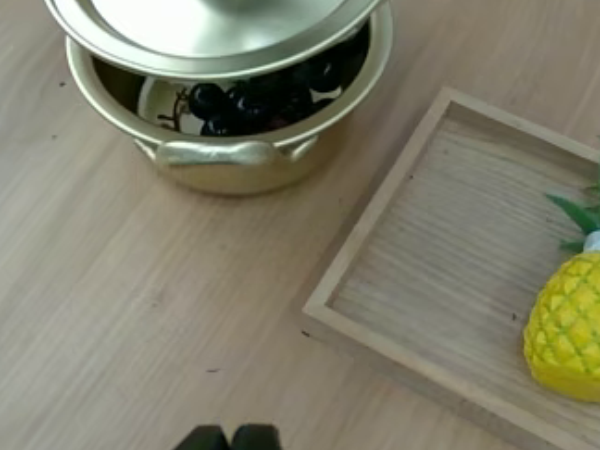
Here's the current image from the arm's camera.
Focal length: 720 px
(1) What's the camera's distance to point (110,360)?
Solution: 356 millimetres
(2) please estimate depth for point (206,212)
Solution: 398 millimetres
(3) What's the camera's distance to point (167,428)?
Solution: 337 millimetres
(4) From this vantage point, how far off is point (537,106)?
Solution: 430 millimetres
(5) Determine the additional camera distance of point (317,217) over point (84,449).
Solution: 61 millimetres
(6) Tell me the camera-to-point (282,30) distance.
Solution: 311 millimetres
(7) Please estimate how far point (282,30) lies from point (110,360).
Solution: 179 millimetres
